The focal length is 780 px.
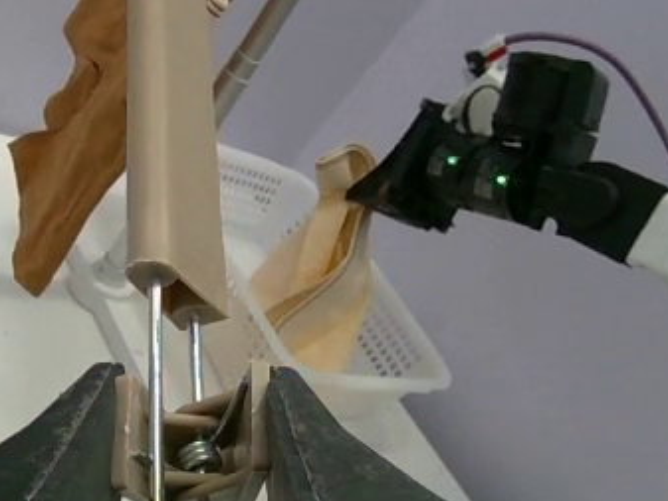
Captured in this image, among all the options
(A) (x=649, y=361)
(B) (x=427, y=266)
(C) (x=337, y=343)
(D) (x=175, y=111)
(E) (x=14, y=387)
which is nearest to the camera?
(D) (x=175, y=111)

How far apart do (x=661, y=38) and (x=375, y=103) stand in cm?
35.2

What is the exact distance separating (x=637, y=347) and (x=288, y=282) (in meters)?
0.39

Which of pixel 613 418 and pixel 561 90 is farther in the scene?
pixel 613 418

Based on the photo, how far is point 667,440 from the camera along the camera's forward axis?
838mm

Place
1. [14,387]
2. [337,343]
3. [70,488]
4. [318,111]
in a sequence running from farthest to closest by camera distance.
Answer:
1. [318,111]
2. [337,343]
3. [14,387]
4. [70,488]

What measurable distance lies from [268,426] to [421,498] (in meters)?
0.04

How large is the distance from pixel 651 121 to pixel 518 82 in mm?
349

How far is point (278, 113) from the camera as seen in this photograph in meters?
1.06

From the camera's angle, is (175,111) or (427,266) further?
(427,266)

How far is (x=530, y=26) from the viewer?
96.2 cm

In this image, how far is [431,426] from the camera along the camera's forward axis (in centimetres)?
98.9

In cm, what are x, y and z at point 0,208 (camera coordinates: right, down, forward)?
(-31.9, -4.1, 71.1)

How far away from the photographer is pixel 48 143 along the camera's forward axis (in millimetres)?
451

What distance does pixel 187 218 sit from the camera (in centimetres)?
15.5

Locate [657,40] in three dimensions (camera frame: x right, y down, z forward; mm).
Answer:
(335, -219, 877)

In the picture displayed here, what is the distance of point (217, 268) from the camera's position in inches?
6.39

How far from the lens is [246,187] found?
94.2 cm

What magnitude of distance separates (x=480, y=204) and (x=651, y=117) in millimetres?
313

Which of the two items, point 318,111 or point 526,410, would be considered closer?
point 526,410

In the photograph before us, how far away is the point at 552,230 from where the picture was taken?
925 millimetres

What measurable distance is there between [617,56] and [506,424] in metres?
0.43

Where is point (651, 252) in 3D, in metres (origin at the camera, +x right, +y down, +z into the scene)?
(0.202, 0.002, 0.532)
